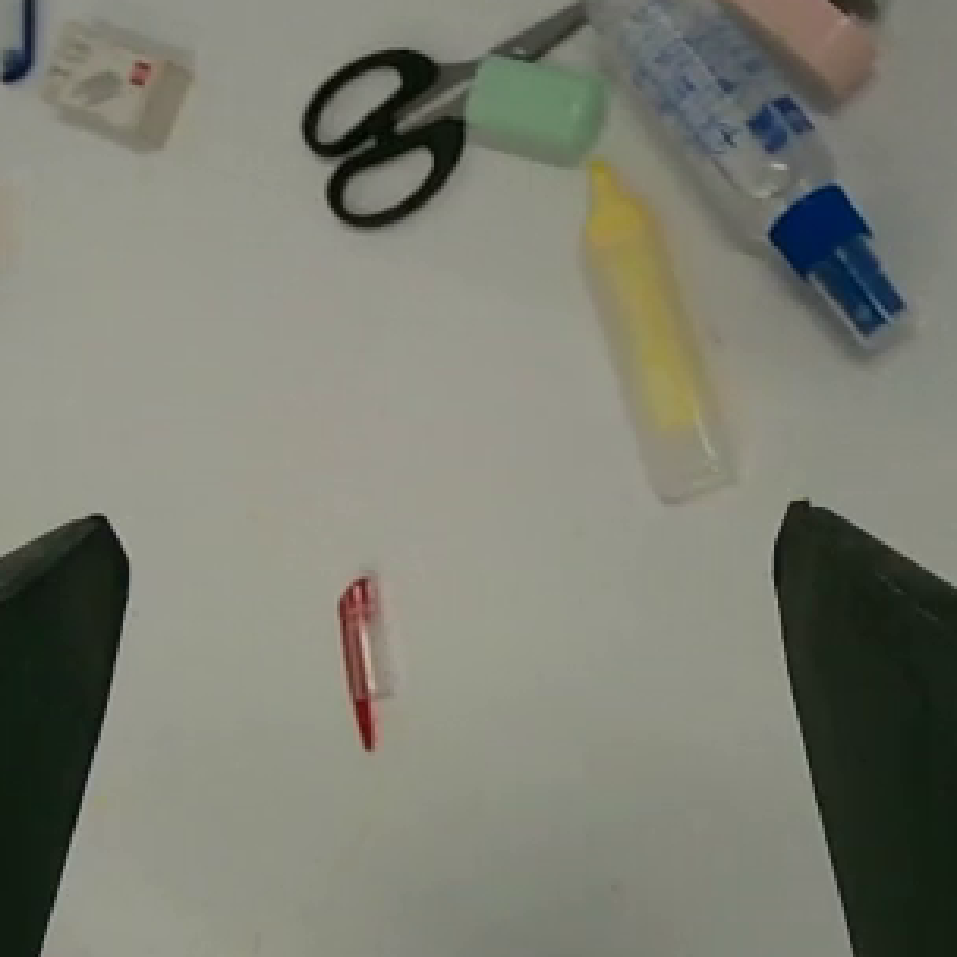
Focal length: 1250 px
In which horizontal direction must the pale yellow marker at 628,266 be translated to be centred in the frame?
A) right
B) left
B

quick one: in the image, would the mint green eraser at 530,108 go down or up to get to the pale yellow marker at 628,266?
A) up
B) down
B

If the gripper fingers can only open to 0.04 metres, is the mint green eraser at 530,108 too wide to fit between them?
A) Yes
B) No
B

